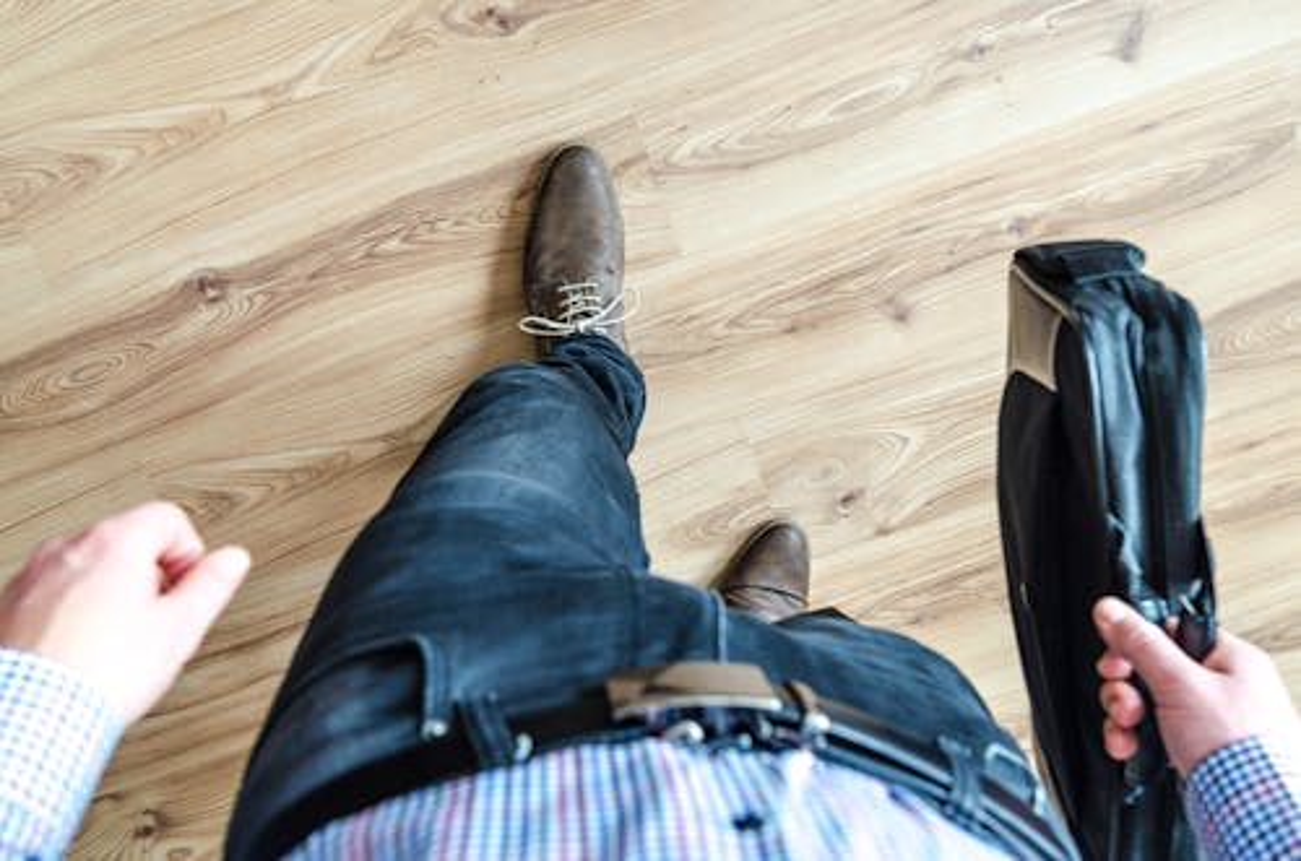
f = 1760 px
(1) Tell me the distance from the camera to the brown leather shoe seen at <576, 253>.
A: 297 centimetres
B: 166 centimetres
C: 93 centimetres
D: 52 centimetres
Solution: B: 166 centimetres
(2) Give me the range from the camera to the jeans pocket seen at <373, 685>.
A: 64 centimetres
B: 109 centimetres
Solution: B: 109 centimetres
(3) How far does the camera sit from the white shoelace?
A: 99 centimetres
B: 167 centimetres
Solution: B: 167 centimetres
(4) From the camera's viewpoint, is pixel <805, 490> closer in than pixel <748, 703>?
A: Yes
B: No
Solution: B: No
